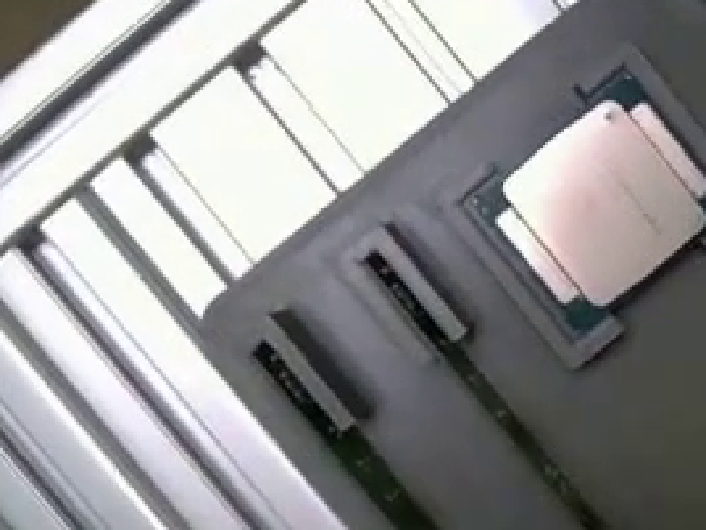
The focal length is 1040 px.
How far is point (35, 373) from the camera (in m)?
0.29
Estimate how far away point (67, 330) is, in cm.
28.8
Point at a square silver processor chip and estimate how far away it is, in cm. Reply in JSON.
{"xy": [596, 199], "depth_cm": 26.3}
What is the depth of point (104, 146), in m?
0.28
